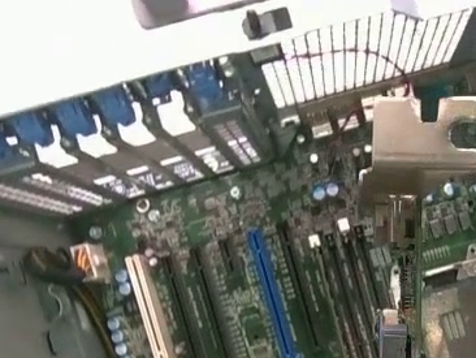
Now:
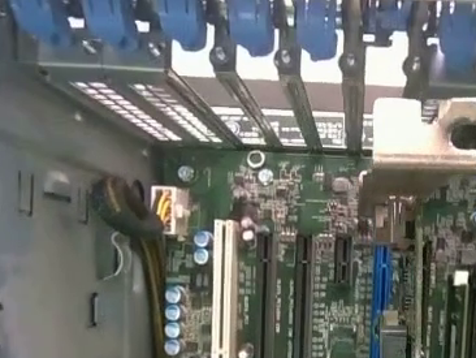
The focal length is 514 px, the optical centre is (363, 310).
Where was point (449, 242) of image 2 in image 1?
[303, 219]
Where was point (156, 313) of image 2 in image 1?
[106, 340]
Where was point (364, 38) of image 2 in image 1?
[153, 102]
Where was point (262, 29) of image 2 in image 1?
[82, 118]
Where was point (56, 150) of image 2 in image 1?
out of view
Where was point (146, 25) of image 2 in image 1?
[14, 139]
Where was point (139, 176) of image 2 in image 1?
[61, 244]
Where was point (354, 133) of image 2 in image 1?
[202, 165]
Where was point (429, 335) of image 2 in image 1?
[313, 292]
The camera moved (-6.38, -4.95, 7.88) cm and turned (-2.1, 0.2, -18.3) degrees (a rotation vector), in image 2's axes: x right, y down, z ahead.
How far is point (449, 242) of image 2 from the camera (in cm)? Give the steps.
Same point in image 1: (303, 219)
Lens distortion: small
With the camera's turn undone = (303, 219) rotated by (2.1, -0.2, 18.3) degrees = (336, 185)
Shift in x = 336 - 449 = -113 px
Pixels from centre = 336 - 363 = -27 px
Depth = (focal length · move right - pixels from centre · move ahead) / shift = (514 · (-6.38) - (-27) · 7.88) / (-113) = (-3279.32 - (-212.76)) / (-113) = -3066.56 / (-113) = 27.1 cm
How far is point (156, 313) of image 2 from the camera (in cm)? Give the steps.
Same point in image 1: (106, 340)
Lens distortion: small
With the camera's turn undone = (106, 340) rotated by (2.1, -0.2, 18.3) degrees = (110, 239)
Shift in y = 239 - 313 = -74 px
Pixels from centre = 239 - 310 = -71 px
Depth = (focal length · move down - pixels from centre · move ahead) / shift = (514 · (-4.95) - (-71) · 7.88) / (-74) = (-2544.3 - (-559.48)) / (-74) = -1984.82 / (-74) = 26.8 cm
